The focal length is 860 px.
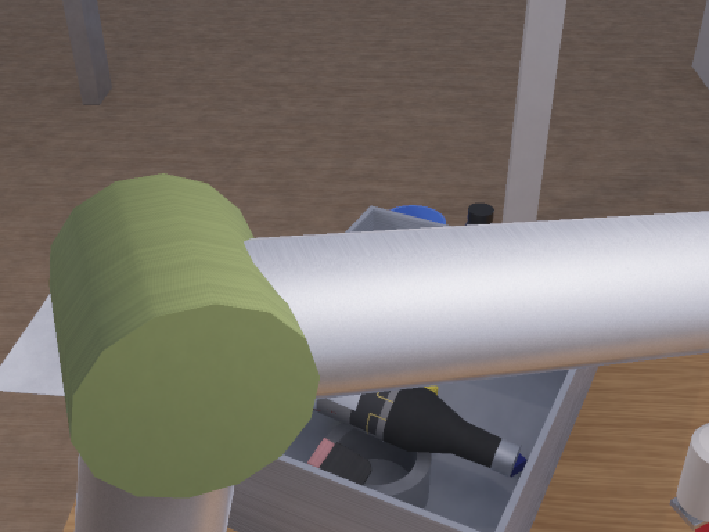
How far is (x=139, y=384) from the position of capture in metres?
0.292

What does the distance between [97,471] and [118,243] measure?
8.3 centimetres

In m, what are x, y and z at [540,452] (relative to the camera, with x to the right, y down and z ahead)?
(0.155, 0.155, 0.714)

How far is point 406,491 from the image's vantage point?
76.3cm

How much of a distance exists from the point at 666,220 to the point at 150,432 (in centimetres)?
24.8

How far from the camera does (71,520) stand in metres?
0.800

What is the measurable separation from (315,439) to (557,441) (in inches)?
9.56

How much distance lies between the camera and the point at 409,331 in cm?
33.9

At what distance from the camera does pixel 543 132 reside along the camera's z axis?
84.17 inches

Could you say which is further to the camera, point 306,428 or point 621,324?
point 306,428

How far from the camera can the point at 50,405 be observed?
1.812 m

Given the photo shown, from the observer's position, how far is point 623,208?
97.50 inches

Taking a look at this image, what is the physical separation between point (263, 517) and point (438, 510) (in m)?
0.165

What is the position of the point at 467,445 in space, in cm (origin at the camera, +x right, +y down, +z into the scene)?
(10.0, 15.9, 76.2)

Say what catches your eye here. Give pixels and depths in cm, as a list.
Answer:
- plug (341, 462): 76.4 cm

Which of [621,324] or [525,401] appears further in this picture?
[525,401]

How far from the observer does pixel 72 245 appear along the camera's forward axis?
33.8 centimetres
